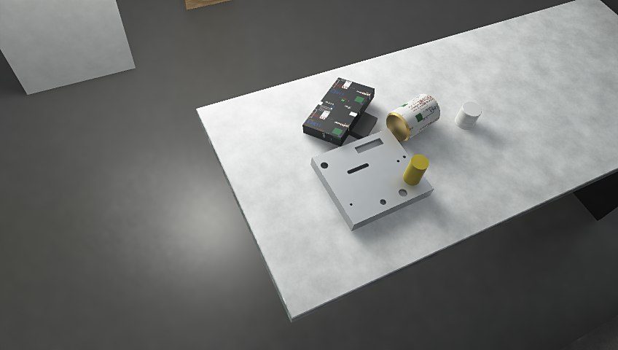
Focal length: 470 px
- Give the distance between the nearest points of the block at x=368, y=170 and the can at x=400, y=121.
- about 0.009m
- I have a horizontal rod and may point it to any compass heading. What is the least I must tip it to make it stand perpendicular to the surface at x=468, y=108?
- about 90°
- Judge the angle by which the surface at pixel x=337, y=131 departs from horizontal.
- about 11°
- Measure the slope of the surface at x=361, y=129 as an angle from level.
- about 0°
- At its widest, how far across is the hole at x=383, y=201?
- about 0.013m
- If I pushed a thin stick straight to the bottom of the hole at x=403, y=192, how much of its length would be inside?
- about 0.008m
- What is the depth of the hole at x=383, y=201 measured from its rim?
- about 0.010m
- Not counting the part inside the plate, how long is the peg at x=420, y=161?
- about 0.062m
